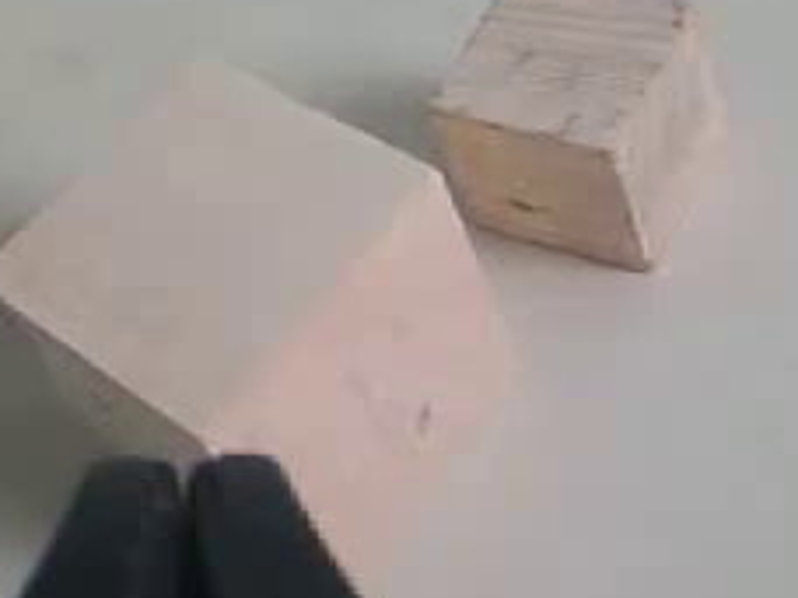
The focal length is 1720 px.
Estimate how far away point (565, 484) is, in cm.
39.7
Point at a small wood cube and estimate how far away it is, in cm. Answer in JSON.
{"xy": [575, 113], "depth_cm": 40.4}
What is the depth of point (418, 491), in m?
0.410
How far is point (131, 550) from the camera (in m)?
0.100
